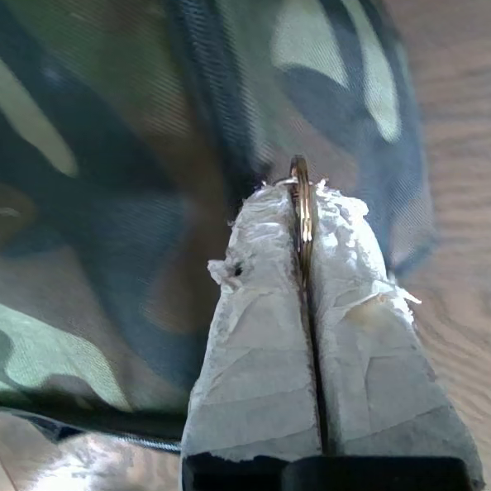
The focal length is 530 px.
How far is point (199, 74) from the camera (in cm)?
15.0
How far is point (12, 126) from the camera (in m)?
0.189
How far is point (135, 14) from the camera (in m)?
0.150
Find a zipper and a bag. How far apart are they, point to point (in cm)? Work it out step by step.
Zipper: pixel (207, 61), depth: about 14.8 cm
Bag: pixel (93, 80), depth: about 16.3 cm
Offset in the image plane: about 3.6 cm
Depth offset = 16.3 - 14.8 = 1.5 cm
Distance = sqrt(offset in the image plane^2 + depth offset^2) = sqrt(3.6^2 + 1.5^2) = 3.9 cm
